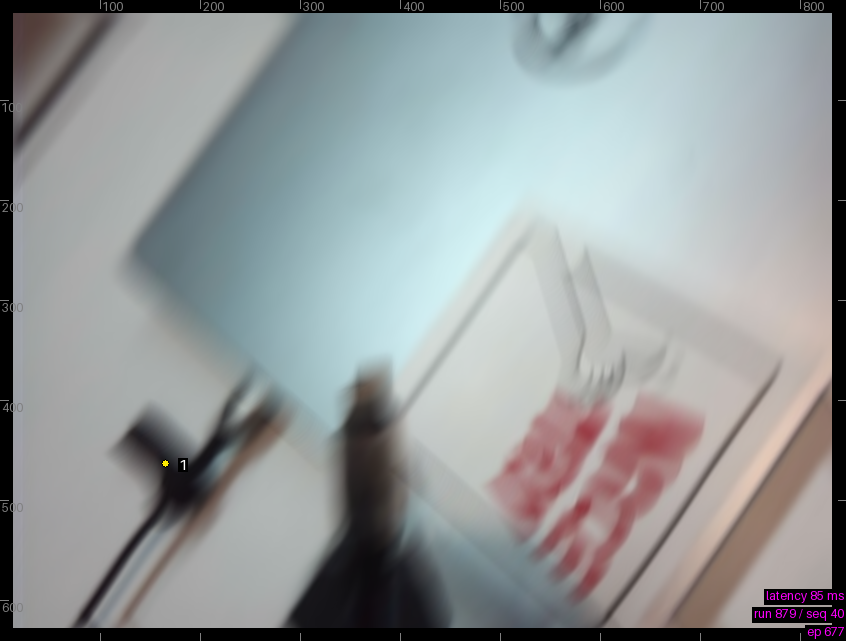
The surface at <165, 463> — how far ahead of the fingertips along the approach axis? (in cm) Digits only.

10

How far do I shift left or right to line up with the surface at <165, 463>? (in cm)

left by 9

